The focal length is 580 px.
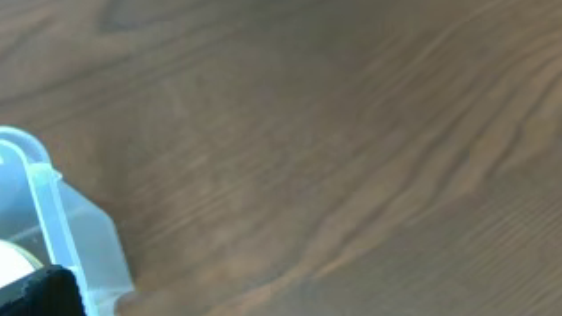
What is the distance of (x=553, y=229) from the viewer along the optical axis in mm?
398

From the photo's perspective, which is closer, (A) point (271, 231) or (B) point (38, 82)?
(A) point (271, 231)

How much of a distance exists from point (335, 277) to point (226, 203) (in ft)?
0.31

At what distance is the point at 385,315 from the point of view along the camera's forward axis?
0.40 metres

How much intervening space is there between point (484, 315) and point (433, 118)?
0.14 metres

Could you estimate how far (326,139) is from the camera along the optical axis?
0.43 metres

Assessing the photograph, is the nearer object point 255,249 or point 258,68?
point 255,249

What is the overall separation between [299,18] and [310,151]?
4.40 inches

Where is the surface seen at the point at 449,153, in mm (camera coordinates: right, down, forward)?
(126, -3, 421)

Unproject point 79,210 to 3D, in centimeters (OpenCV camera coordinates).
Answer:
(-11.9, 3.1, 36.6)

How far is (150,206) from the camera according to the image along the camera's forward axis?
439 millimetres

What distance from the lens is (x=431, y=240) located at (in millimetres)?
407

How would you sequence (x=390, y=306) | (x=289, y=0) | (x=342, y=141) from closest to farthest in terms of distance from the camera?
(x=390, y=306)
(x=342, y=141)
(x=289, y=0)

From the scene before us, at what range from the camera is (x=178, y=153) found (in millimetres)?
447

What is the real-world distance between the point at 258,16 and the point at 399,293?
24.1 centimetres

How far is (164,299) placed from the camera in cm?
42.2

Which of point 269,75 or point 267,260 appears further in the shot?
point 269,75

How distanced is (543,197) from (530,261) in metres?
0.05

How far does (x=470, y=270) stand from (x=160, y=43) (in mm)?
294

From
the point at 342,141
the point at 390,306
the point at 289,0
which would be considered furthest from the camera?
the point at 289,0

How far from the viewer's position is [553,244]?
396mm

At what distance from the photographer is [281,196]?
1.406ft

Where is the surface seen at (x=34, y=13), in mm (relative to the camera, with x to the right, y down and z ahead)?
(-200, -120, 491)
